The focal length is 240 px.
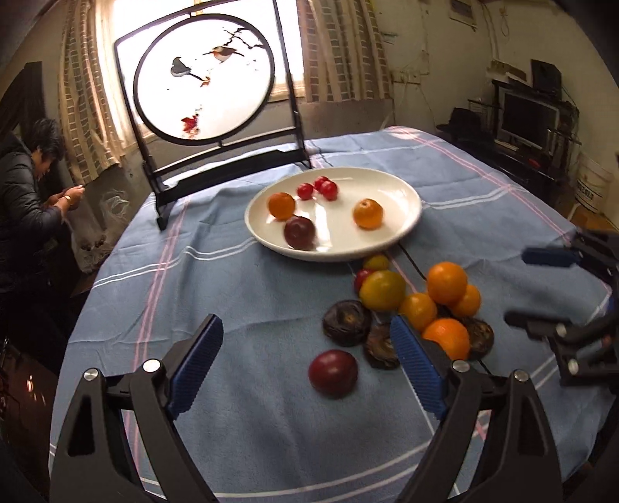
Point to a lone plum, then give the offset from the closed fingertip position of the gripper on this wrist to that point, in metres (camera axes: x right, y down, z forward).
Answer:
[333,372], offset (0.020, 0.050, 0.024)

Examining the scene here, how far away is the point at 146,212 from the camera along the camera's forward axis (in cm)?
50.2

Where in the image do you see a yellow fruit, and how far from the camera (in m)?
(382, 290), 0.192 m

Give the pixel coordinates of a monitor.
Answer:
(528, 116)

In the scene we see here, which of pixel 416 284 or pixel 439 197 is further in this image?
pixel 439 197

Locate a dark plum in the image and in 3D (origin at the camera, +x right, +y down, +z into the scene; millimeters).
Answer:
(299, 232), at (-8, -26, 279)

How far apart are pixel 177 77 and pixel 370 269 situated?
490 millimetres

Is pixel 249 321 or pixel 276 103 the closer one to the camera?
pixel 249 321

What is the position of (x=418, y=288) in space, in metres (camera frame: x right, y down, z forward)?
(0.122, 0.037, 0.237)

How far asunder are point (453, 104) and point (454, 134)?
11.15 inches

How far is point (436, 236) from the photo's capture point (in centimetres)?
29.3

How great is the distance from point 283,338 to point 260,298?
59 mm

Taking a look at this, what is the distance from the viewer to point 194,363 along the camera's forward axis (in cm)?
7.8

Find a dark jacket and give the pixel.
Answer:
[23,201]

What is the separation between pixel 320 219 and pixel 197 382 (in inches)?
11.87

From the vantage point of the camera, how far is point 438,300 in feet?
0.596

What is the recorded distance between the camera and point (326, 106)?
1038mm

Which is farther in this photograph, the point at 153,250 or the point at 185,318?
the point at 153,250

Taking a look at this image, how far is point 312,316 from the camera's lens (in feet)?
0.761

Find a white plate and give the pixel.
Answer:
(402, 228)

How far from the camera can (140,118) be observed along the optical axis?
0.333 m

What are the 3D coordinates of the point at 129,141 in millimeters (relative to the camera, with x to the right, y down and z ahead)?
(-964, -616, 918)

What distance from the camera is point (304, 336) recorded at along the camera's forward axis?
21.6cm
